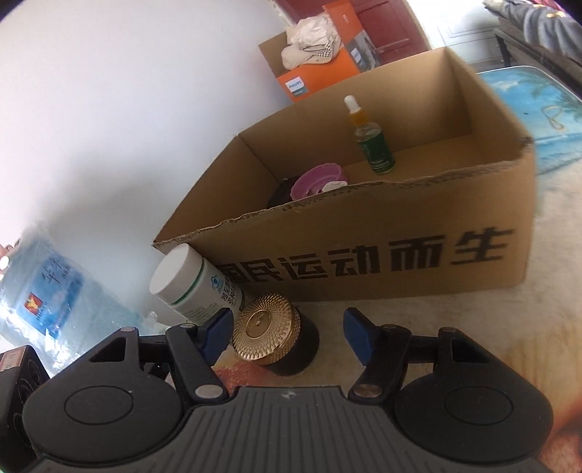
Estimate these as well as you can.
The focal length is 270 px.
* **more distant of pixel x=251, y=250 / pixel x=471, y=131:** Pixel x=471, y=131
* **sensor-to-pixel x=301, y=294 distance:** 0.222 m
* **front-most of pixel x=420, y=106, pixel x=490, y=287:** Pixel x=490, y=287
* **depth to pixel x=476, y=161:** 0.210 m
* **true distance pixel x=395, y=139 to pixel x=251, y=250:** 0.222 m
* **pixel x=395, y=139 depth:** 0.283 m
